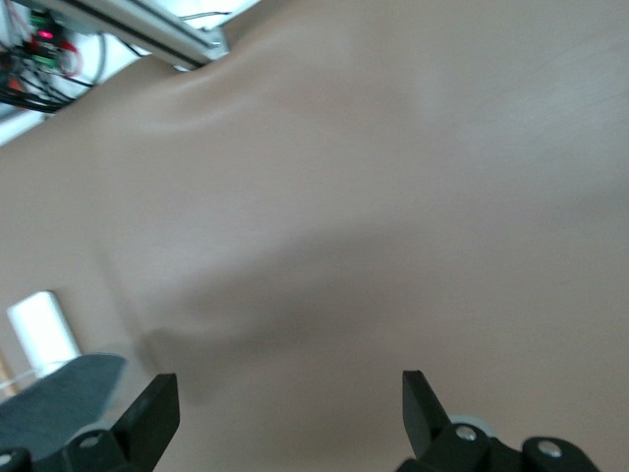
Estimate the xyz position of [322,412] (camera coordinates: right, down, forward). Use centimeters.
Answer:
(0.8, 24.7, 53.4)

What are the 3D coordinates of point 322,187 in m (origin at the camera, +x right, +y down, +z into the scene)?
(0.008, -0.065, 0.493)

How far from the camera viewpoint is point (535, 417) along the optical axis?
458mm

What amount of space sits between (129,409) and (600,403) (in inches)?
20.43

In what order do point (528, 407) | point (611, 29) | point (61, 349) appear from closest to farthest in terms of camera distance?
1. point (611, 29)
2. point (528, 407)
3. point (61, 349)

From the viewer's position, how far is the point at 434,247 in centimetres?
46.5

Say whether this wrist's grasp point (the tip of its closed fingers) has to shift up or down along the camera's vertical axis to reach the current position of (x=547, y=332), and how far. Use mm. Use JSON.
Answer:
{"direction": "down", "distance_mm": 52}

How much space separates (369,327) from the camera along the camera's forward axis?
50.1 centimetres

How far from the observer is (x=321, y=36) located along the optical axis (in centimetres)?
46.7

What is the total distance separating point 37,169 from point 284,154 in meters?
0.44

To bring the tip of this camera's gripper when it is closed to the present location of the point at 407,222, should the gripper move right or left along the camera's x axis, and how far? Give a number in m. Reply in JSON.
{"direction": "right", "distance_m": 0.122}

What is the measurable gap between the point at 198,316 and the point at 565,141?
0.53 m

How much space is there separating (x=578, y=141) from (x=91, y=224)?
2.229 ft

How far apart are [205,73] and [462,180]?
1.193ft

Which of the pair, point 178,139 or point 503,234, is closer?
point 503,234

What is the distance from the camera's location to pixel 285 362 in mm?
540

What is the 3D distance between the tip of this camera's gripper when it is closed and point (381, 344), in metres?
0.36

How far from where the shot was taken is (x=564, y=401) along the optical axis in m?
0.45

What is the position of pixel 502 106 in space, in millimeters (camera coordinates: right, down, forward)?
(208, -147, 423)

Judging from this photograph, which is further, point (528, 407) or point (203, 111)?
point (203, 111)

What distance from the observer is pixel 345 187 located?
48.5 centimetres

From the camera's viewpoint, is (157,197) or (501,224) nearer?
(501,224)

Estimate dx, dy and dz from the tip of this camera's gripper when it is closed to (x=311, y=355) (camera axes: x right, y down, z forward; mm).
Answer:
(3, 104, 364)

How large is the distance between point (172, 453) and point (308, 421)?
0.26 meters

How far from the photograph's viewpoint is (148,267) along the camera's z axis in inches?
23.08

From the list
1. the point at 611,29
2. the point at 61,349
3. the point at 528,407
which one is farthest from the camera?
the point at 61,349

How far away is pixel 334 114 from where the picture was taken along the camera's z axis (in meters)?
0.48
